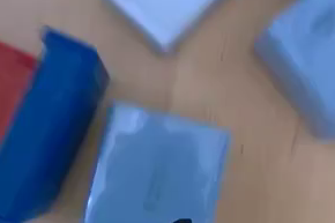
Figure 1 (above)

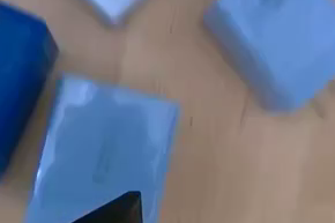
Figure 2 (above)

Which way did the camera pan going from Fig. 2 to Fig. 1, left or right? left
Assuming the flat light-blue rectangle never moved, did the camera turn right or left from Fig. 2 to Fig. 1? left
